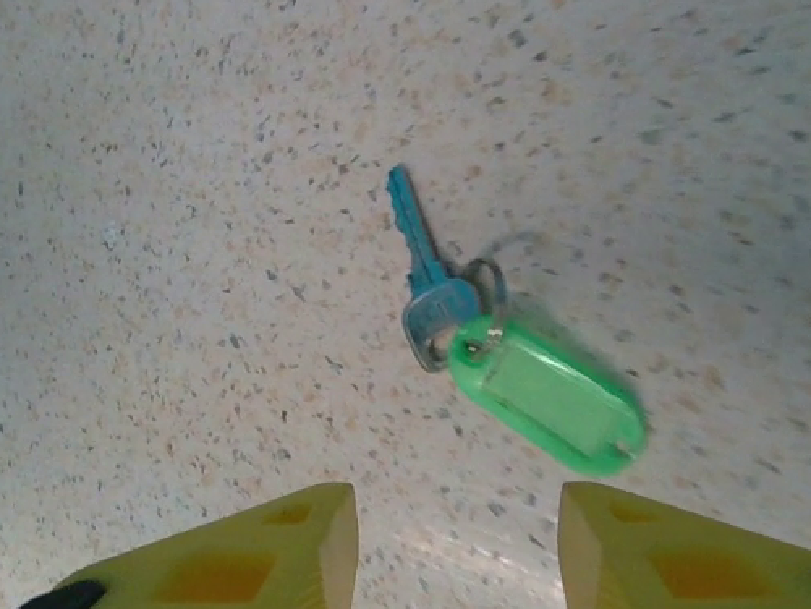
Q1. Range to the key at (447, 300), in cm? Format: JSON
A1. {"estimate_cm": 15.6}

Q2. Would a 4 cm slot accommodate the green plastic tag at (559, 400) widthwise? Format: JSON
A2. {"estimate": true}

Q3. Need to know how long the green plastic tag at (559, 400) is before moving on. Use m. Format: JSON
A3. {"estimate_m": 0.048}

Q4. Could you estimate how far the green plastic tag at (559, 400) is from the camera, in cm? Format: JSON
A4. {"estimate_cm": 14.3}

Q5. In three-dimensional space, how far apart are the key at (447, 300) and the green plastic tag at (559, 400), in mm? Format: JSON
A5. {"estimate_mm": 36}

